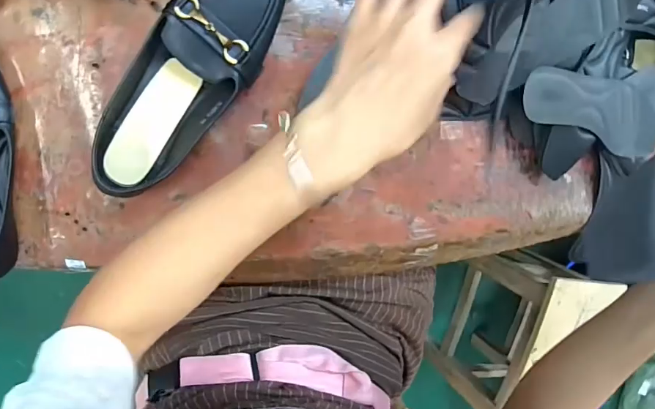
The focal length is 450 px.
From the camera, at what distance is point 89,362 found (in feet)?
0.77

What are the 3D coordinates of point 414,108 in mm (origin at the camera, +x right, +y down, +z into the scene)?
(54, -56, 267)

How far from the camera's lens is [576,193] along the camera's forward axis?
0.47 meters

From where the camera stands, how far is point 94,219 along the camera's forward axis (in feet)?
1.25

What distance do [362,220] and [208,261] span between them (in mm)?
188

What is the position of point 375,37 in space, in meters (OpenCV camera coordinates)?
(0.034, -0.102, 0.270)

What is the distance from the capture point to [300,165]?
0.862 ft

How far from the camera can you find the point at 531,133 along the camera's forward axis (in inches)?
17.43

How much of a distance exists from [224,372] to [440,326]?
0.84 m

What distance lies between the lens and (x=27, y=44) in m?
0.34

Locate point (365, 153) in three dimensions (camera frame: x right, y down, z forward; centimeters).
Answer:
(2.3, -2.9, 26.7)

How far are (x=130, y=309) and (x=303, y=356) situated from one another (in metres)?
0.20

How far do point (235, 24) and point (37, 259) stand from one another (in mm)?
294

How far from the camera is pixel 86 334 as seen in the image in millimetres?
252

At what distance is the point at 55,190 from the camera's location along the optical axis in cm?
36.7

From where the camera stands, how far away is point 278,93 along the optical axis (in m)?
0.40
